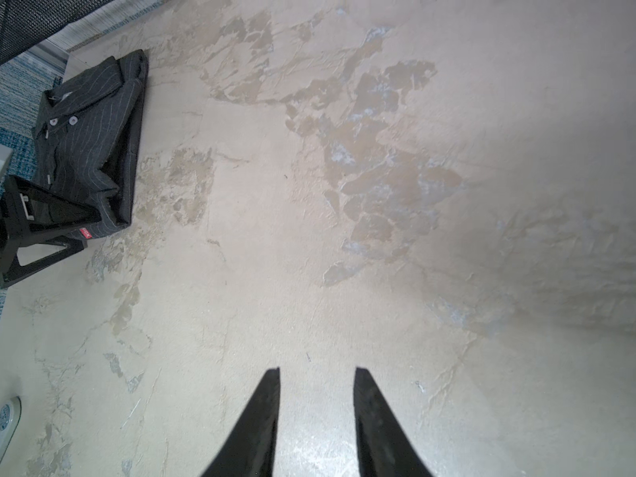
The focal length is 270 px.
Q: Measure how far the point at (15, 404) and the point at (568, 104) are from each other. [centimetres]
A: 65.7 cm
Q: Please report the distance between the lens and the point at (397, 252). [centimetres]
A: 18.7 cm
Q: What depth would a depth sensor at the camera report for the point at (15, 404), in centimetres?
A: 36.0 cm
Q: What is the Euclidean distance between the point at (295, 128) and the point at (294, 107), in centimetres?
A: 2.1 cm
Q: Who's closer to the camera, the point at (116, 54) or the point at (616, 301)?
A: the point at (616, 301)
